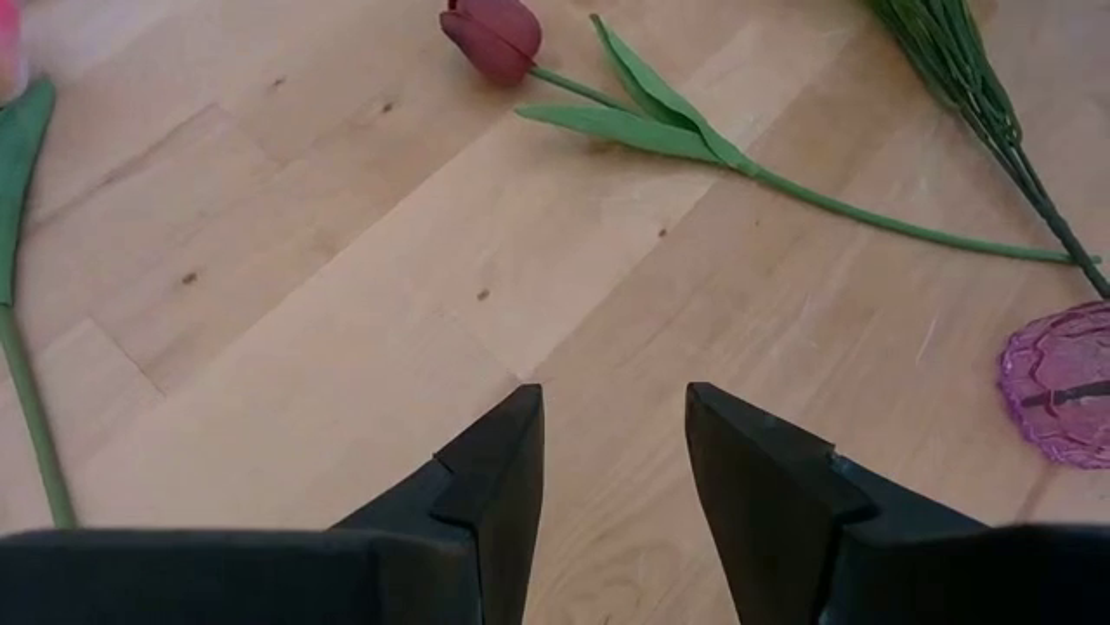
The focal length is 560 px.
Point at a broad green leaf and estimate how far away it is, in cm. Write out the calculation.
Location: (611, 124)
Edge pixels: (543, 106), (714, 153)
Size in pixels = sqrt((714 - 543)^2 + (153 - 106)^2) = 177 px
Physical size: about 8.5 cm
Distance = focal length * physical size / size in pixels = 560 * 8.5 / 177 = 26.9 cm
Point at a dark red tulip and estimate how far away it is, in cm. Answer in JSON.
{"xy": [491, 26], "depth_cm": 24.9}
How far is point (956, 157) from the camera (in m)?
0.29
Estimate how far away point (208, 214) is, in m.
0.24
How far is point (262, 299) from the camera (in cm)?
23.1
